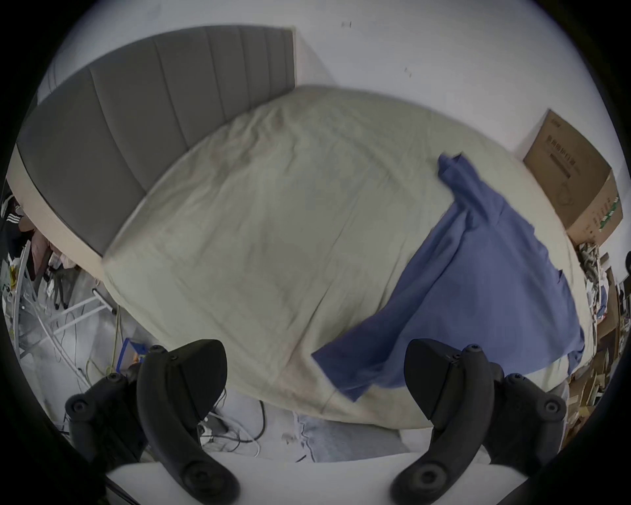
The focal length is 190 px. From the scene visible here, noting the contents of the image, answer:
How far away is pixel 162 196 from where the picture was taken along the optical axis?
0.26 meters

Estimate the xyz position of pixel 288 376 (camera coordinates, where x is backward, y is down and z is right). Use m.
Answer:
(-0.144, 0.112, -0.025)

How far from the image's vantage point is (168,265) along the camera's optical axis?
0.19 m

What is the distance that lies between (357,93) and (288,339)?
0.96 m

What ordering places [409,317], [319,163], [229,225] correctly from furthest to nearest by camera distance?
1. [319,163]
2. [229,225]
3. [409,317]

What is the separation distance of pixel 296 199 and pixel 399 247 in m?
0.15

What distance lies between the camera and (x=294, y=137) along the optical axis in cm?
34.8

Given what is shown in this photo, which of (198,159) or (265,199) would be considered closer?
(265,199)

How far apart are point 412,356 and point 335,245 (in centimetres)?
15.2

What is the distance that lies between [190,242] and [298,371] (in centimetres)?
20.4

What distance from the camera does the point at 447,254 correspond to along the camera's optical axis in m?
0.21

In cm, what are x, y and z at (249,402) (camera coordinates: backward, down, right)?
(-12.9, 13.9, -6.1)

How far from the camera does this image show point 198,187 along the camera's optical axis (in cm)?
26.7

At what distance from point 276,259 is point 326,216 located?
0.09 meters

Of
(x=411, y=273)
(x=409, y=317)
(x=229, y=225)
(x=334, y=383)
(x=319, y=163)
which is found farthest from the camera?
(x=319, y=163)

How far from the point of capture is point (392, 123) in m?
0.43

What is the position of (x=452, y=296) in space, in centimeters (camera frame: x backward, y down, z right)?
(-18.3, 5.2, 16.6)

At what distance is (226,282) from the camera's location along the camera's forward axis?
0.19m

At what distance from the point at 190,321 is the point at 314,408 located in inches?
6.04

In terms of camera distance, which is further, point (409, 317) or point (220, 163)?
point (220, 163)

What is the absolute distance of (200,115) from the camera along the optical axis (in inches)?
13.10

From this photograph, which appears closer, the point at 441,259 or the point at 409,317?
the point at 409,317

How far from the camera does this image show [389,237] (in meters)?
0.22
